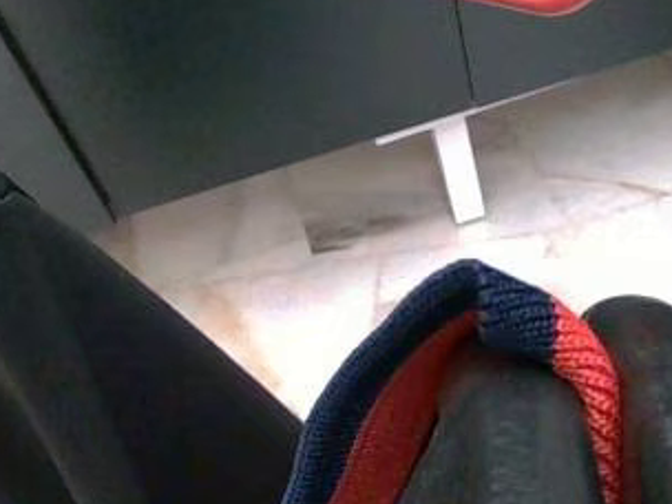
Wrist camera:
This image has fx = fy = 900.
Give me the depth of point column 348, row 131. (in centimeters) The camera sees point column 348, row 131 at a depth of 89.7 centimeters.
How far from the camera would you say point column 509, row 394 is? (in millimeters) Looking through the camera, point column 509, row 394 is about 69 millimeters away.
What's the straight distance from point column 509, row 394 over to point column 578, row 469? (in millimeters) Straight-line distance, point column 509, row 394 to point column 578, row 469: 9 millimeters.
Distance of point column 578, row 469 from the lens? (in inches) Measured from the camera, point column 578, row 469 is 2.4 inches away.
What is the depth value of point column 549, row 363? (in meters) From where the picture was taken, point column 549, row 363 is about 0.073 meters away.
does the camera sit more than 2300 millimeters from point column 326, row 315 No.
